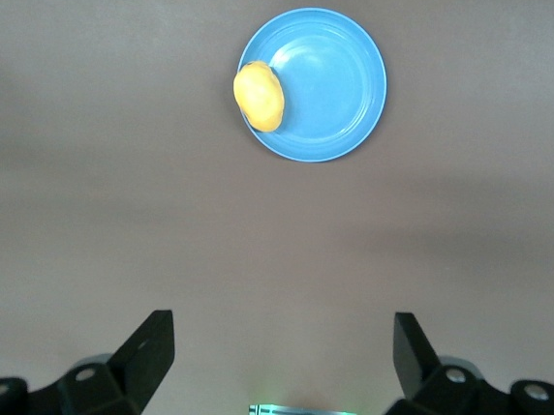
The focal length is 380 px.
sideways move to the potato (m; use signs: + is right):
-0.052
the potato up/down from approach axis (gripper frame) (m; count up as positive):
0.133
